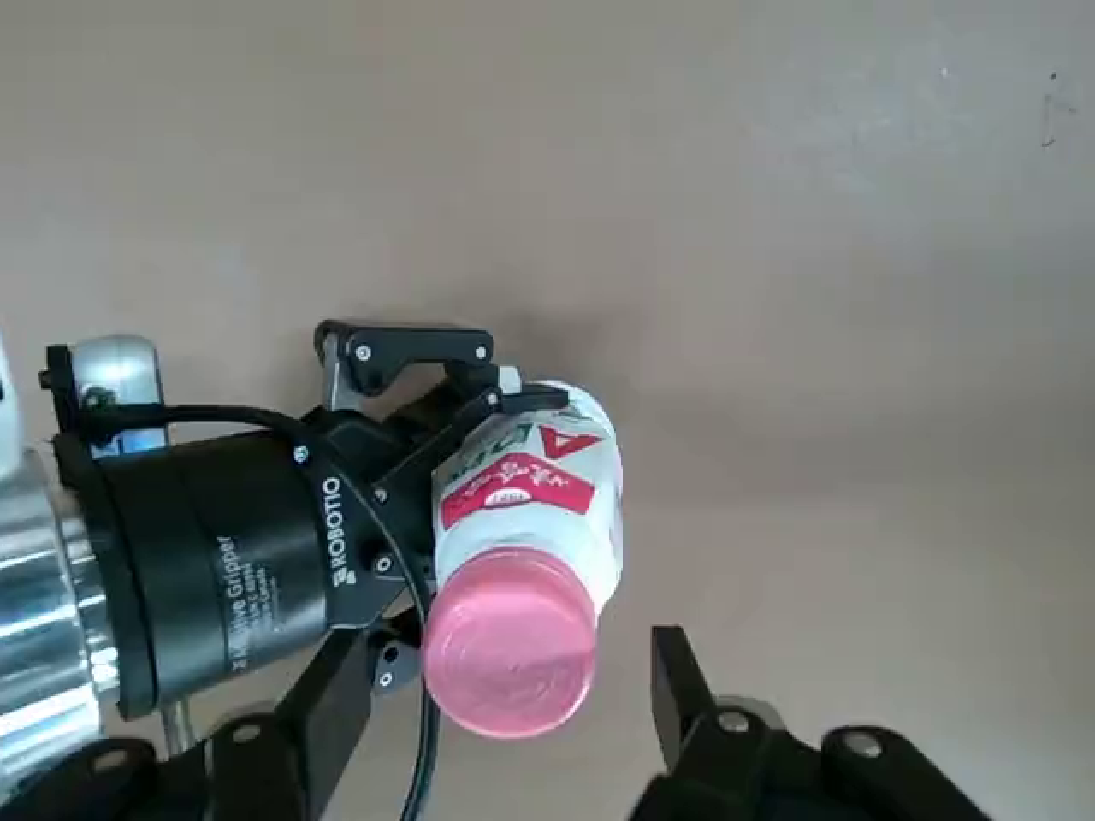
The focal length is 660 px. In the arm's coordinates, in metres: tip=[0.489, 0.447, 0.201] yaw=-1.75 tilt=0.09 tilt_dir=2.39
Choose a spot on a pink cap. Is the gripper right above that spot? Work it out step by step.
Pink cap: pixel (510, 640)
Spot straight below the gripper: (513, 645)
Error right in the image ~ 0.000 m
Error up in the image ~ 0.004 m
Image right, in the arm's axes = (cos(yaw), sin(yaw)) = (cos(-1.75), sin(-1.75)) = (-0.178, -0.984)
Image up, in the arm's axes = (-sin(yaw), cos(yaw)) = (0.984, -0.178)
Move = error right * image right + error up * image up = 0.000 * (-0.178, -0.984) + 0.004 * (0.984, -0.178) = (0.004, -0.001) m
Goal = tip + move = (0.489, 0.447) + (0.004, -0.001) = (0.493, 0.446) m
Distance to move = sqrt(0.004**2 + (-0.001)**2) = 0.004 m
Lined up (within 0.02 m)? 0.004 < 0.02, so yes
